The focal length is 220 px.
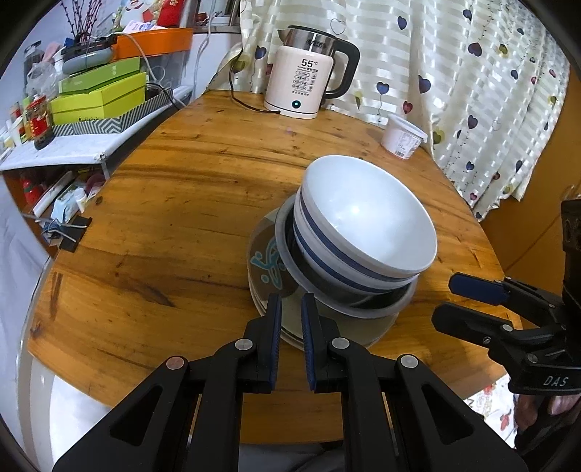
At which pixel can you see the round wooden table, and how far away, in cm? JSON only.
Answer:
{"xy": [174, 225], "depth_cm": 21.7}

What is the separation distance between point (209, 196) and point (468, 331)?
0.28 m

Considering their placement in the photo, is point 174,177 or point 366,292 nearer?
point 366,292

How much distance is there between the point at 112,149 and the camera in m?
0.29

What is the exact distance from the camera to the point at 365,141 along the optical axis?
50.5 centimetres

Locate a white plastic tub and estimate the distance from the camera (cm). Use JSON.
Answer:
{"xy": [401, 136], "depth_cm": 44.9}

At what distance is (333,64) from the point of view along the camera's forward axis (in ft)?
1.37

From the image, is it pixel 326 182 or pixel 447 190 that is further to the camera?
pixel 447 190

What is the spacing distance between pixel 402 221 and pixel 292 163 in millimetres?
219

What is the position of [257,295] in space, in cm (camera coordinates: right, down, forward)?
(-2.2, 3.7, 15.5)

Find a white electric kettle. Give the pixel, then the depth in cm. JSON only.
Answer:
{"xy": [305, 76], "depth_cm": 40.5}

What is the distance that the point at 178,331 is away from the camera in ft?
0.51

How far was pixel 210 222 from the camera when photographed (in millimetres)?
232

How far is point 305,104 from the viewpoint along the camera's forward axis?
46.4 centimetres

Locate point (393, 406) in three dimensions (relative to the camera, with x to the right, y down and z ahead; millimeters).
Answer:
(38, 58, 58)

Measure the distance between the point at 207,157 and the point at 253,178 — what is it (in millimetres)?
86

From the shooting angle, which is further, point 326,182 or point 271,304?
point 326,182

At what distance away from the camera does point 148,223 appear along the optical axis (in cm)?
21.1

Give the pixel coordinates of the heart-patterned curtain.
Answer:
[472,91]

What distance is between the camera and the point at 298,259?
0.14 metres

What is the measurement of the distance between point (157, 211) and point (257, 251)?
14.0 cm

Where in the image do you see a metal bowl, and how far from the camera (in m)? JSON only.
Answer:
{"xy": [378, 309], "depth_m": 0.141}
